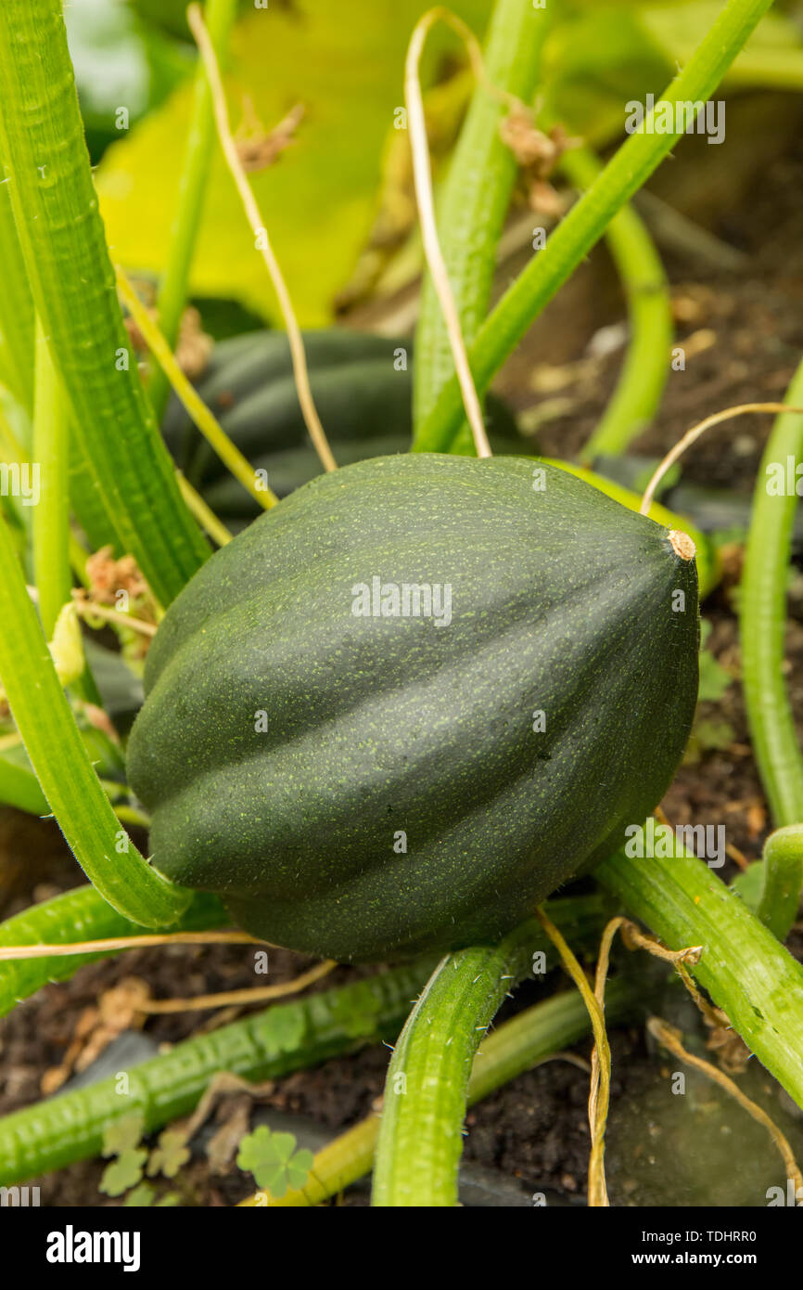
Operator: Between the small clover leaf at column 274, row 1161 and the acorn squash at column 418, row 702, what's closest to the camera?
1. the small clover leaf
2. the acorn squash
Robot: 2
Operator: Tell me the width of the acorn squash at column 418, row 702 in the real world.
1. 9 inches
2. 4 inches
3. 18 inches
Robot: 2
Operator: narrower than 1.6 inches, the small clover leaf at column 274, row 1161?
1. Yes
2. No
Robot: 1
